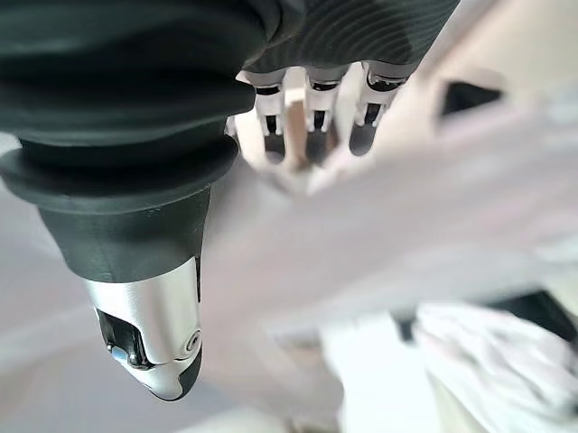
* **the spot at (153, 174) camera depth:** 5.2 centimeters.
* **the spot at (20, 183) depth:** 4.8 centimeters.
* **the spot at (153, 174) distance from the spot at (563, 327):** 47.1 centimeters.
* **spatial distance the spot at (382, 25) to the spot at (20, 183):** 9.7 centimeters.
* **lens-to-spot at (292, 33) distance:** 7.0 centimeters.
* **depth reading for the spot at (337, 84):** 14.2 centimeters.
